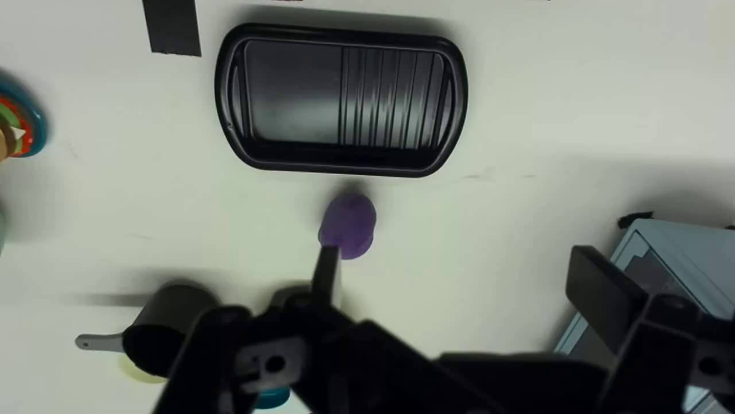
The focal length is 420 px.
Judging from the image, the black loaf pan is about 10.1 inches long.
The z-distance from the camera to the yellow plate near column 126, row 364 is 25.6 inches.
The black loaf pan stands 1.0 inches high.
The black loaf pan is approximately 5.9 inches in width.
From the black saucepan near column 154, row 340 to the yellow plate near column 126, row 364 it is 4.0 inches.
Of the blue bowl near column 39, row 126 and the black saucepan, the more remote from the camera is the black saucepan.
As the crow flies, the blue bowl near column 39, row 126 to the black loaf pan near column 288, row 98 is 10.6 inches.
